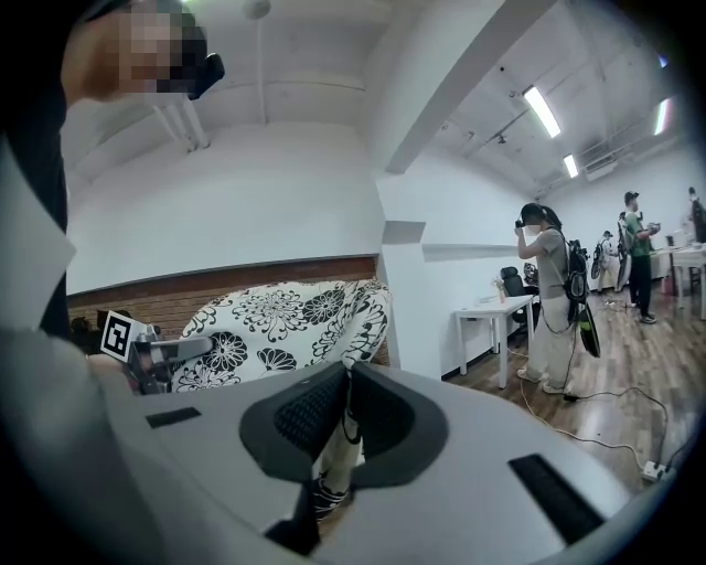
Question: Can you tell me whether point (206,236) or point (495,196) is closer to the camera?
(A) point (495,196)
(B) point (206,236)
Answer: (B)

Question: Compared with point (449,251), is point (428,287) closer to the camera?
(A) No
(B) Yes
Answer: (B)

Question: Taking point (425,341) as the reference, how far behind it is point (481,212) in depth?
(A) 66 cm
(B) 140 cm
(C) 32 cm
(D) 293 cm
Answer: (A)

Question: At what distance from the camera does point (467,194) appear?
(A) 319 cm
(B) 201 cm
Answer: (B)

Question: Compute the norm of the vector from point (467,194) to point (495,196).
(A) 220 cm
(B) 459 cm
(C) 106 cm
(D) 958 cm
Answer: (C)

Question: Between point (206,236) and point (428,287), what's the distance?
(A) 59 cm
(B) 360 cm
(C) 197 cm
(D) 108 cm
Answer: (C)

